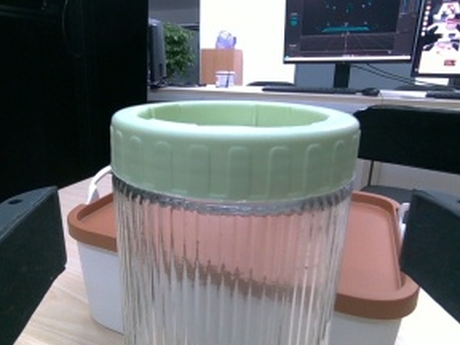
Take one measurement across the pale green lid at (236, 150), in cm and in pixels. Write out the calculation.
True size: about 6.8 cm
Opposite edges: (112, 150), (356, 150)
Size in the image = 356 - 112 = 244 px
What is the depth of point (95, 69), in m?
1.566
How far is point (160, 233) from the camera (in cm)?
9.2
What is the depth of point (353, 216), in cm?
30.5
